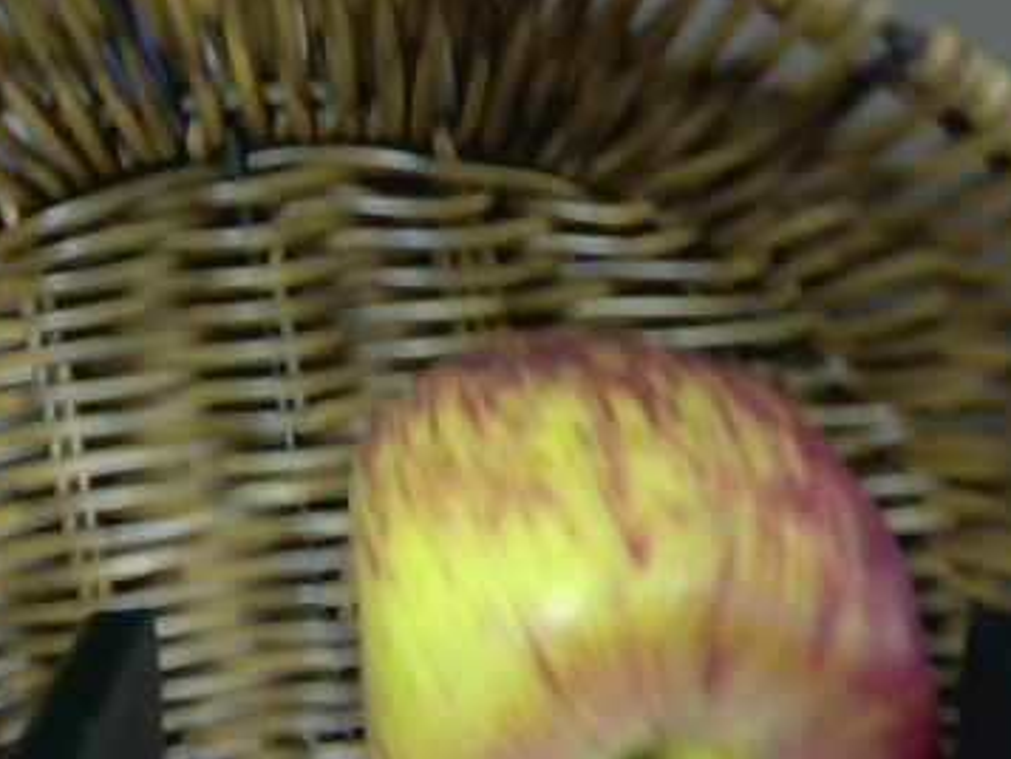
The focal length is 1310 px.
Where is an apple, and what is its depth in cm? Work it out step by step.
Pixel: (647, 683)
Edges: (361, 615), (916, 615)
Size in the image = 916 − 361 = 555 px
True size ≈ 5.4 cm
Depth = focal length × true size ÷ size in the image = 1310 × 5.4 ÷ 555 = 12.7 cm
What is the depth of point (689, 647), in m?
0.121
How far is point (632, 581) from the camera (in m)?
0.121
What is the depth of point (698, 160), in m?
0.166
